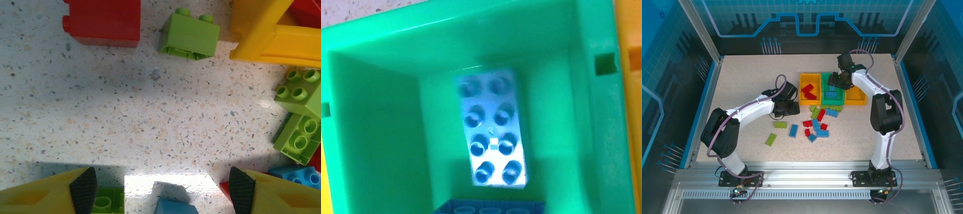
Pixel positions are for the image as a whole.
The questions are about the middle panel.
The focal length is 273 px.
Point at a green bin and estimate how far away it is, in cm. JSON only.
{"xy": [372, 102], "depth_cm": 13.7}
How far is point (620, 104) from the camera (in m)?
0.083
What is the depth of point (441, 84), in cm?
18.1
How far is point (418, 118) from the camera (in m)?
0.179
